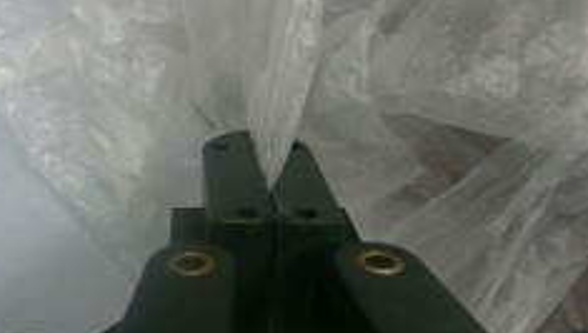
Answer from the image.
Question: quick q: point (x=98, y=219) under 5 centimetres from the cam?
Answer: no

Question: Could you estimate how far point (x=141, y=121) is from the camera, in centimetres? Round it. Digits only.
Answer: 11

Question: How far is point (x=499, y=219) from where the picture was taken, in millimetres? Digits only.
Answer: 110

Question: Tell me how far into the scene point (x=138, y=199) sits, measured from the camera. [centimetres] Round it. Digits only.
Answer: 10

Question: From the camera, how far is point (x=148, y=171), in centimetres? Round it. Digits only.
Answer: 10

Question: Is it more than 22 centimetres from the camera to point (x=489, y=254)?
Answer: no

